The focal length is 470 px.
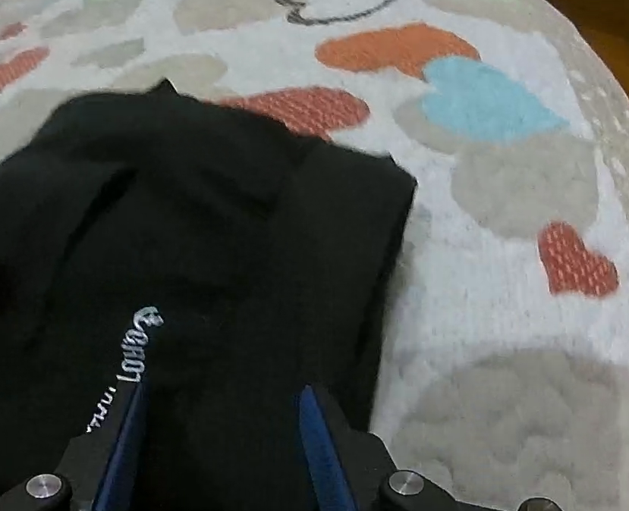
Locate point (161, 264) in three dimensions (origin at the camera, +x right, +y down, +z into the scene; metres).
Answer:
(-0.048, 0.003, 0.142)

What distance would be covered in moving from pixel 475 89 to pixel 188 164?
0.657 feet

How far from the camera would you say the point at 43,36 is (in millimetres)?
394

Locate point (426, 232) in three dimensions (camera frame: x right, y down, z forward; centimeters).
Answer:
(4.8, -1.0, 19.7)

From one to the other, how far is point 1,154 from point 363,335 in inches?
9.93

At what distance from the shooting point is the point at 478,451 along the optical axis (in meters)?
0.134

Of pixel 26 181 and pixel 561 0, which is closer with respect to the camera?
pixel 26 181

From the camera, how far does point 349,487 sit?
0.079 m

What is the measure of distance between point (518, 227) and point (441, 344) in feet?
0.254

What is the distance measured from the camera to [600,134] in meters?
0.254

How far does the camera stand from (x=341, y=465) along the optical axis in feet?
0.281

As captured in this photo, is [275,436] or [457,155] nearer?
[275,436]

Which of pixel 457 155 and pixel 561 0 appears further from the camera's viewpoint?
pixel 561 0

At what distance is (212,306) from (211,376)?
2.2 centimetres

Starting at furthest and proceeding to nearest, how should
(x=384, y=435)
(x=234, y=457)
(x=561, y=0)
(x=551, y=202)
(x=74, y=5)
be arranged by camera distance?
(x=561, y=0) → (x=74, y=5) → (x=551, y=202) → (x=384, y=435) → (x=234, y=457)

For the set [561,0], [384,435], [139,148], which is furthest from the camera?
[561,0]

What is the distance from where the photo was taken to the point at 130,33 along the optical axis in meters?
0.368

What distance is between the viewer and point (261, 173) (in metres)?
0.164

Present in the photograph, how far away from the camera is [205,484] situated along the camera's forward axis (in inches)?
4.23

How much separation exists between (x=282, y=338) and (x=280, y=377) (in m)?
0.012

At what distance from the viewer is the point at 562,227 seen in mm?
202

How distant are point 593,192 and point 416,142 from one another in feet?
0.337

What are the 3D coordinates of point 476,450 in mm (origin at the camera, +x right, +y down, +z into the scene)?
(54, 60, 134)
